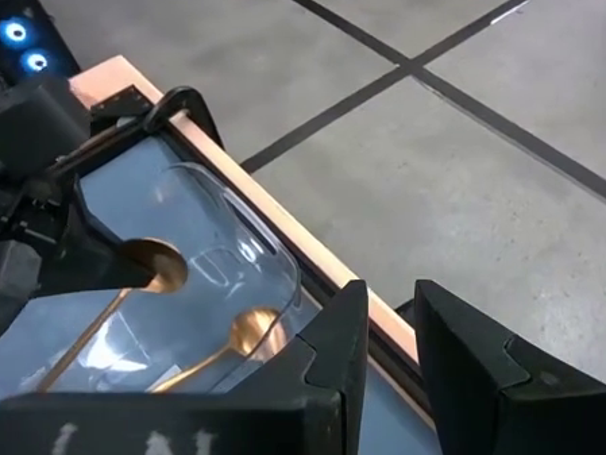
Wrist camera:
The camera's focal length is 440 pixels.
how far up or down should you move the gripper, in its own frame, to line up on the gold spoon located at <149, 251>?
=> 0.059 metres down.
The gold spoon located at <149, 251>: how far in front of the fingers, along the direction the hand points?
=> Around 0.163 metres.
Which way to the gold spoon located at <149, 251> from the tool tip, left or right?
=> Left.
